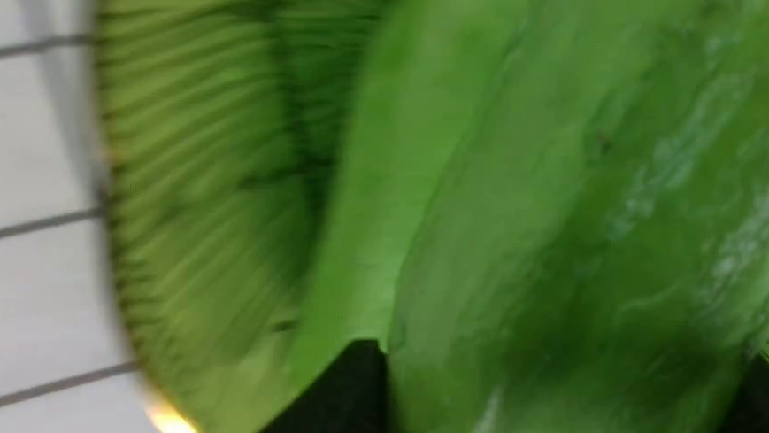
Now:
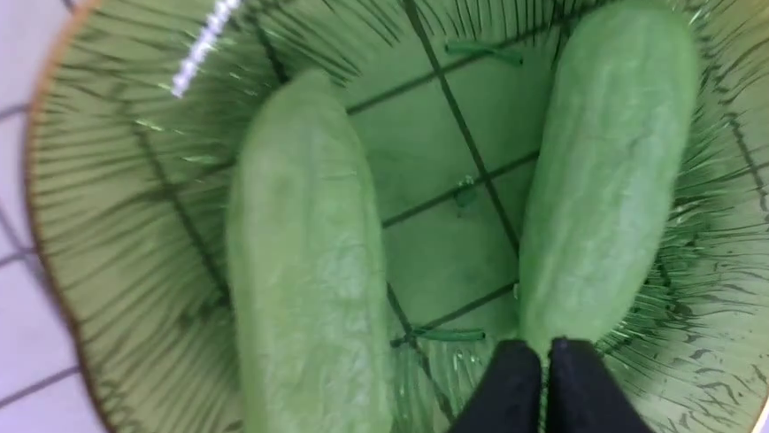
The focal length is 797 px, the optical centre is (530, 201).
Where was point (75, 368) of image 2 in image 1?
[87, 214]
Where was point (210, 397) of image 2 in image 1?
[263, 287]
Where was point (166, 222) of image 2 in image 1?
[255, 50]
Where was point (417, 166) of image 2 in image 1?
hidden
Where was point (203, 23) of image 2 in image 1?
out of view
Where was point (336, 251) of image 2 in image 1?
hidden
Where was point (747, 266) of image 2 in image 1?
out of view
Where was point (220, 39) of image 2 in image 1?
out of view
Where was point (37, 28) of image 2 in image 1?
out of view
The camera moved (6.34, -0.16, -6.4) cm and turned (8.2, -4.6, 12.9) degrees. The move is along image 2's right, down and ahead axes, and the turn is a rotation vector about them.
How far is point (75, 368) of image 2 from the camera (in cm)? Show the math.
Same point in image 1: (87, 214)
Lens distortion: small
Without the rotation = (87, 214) rotated by (-8.2, 4.6, -12.9) degrees = (185, 416)
Parallax in x = 185 - 75 = 110 px
Pixels from centre = 185 - 530 = -345 px
Depth = (focal length * move right - pixels from centre * move ahead) / parallax = (797 * 6.34 - (-345) * (-6.4)) / 110 = (5052.98 - 2208) / 110 = 2844.98 / 110 = 25.9 cm
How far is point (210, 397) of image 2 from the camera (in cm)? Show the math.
Same point in image 1: (263, 287)
Lens distortion: small
Without the rotation = (263, 287) rotated by (-8.2, 4.6, -12.9) degrees = (364, 452)
Parallax in x = 364 - 210 = 154 px
Pixels from centre = 364 - 530 = -166 px
Depth = (focal length * move right - pixels from centre * move ahead) / parallax = (797 * 6.34 - (-166) * (-6.4)) / 154 = (5052.98 - 1062.4) / 154 = 3990.58 / 154 = 25.9 cm
